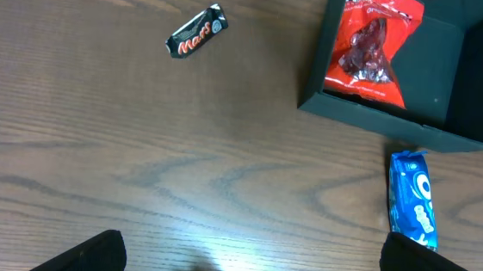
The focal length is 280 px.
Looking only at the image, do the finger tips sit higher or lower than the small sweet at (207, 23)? Lower.
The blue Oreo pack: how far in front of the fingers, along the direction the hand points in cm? ~19.4cm.
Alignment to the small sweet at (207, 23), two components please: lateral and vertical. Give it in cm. Left 5.2cm, up 5.8cm.
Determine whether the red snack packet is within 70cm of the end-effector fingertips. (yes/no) Yes.
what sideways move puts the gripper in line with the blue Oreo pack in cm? Right 18.6cm.
